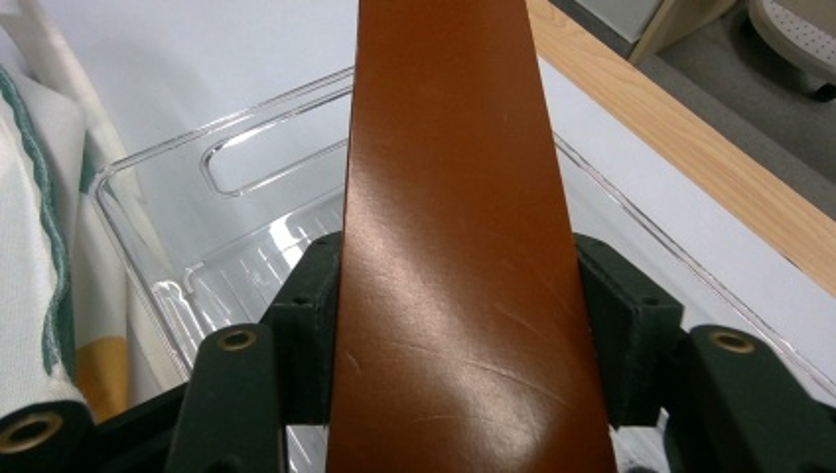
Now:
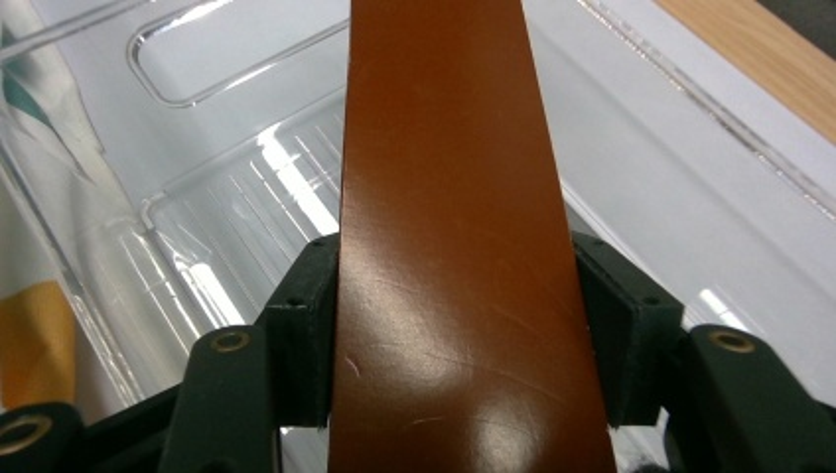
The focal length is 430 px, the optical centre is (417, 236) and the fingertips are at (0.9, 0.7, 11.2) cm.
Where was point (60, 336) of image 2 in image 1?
[118, 383]
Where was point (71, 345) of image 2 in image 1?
[125, 393]
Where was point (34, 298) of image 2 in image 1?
[100, 350]
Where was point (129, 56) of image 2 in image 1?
[202, 163]
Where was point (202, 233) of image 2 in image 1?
[232, 296]
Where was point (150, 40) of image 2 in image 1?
[219, 151]
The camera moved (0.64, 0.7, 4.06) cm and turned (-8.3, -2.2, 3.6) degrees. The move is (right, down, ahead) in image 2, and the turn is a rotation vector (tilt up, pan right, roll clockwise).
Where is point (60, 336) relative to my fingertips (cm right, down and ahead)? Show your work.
Match in image 1: (118, 383)
Lens distortion: small
With the camera's turn undone = (118, 383) rotated by (8.3, 2.2, -3.6) degrees = (160, 330)
Disparity in x = 160 - 60 = 100 px
Pixels from centre = 160 - 417 = -257 px
Depth = (focal length * move right - pixels from centre * move ahead) / disparity = (430 * 0.64 - (-257) * 4.06) / 100 = (275.2 - (-1043.42)) / 100 = 1318.62 / 100 = 13.2 cm
Right of the camera = (x - centre x) * depth / focal length = (60 - 417) * 13.2 / 430 = -11.0 cm
Down from the camera = (y - centre y) * depth / focal length = (336 - 236) * 13.2 / 430 = 3.1 cm
Offset = (right, down, depth) - fingertips = (-11.0, 3.1, 13.2) - (0.9, 0.7, 11.2) = (-11.9, 2.4, 2.0) cm
Between the fingers? no
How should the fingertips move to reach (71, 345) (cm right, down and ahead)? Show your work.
Match in image 1: (125, 393)
Lens distortion: small
With the camera's turn undone = (125, 393) rotated by (8.3, 2.2, -3.6) degrees = (168, 339)
Disparity in x = 168 - 71 = 97 px
Pixels from centre = 168 - 417 = -249 px
Depth = (focal length * move right - pixels from centre * move ahead) / disparity = (430 * 0.64 - (-249) * 4.06) / 97 = (275.2 - (-1010.94)) / 97 = 1286.14 / 97 = 13.3 cm
Right of the camera = (x - centre x) * depth / focal length = (71 - 417) * 13.3 / 430 = -10.7 cm
Down from the camera = (y - centre y) * depth / focal length = (345 - 236) * 13.3 / 430 = 3.4 cm
Offset = (right, down, depth) - fingertips = (-10.7, 3.4, 13.3) - (0.9, 0.7, 11.2) = (-11.6, 2.7, 2.1) cm
Between the fingers? no
